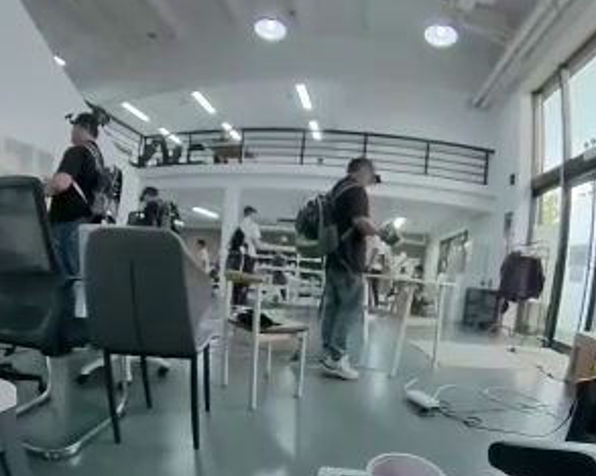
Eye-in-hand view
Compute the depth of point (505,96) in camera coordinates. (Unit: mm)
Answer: I'd say 5076mm.
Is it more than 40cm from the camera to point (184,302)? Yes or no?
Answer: Yes.
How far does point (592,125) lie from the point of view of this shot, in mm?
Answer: Roughly 3007mm from the viewpoint.
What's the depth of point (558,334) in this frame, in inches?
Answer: Approximately 121.3in.
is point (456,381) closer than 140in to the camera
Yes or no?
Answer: Yes.
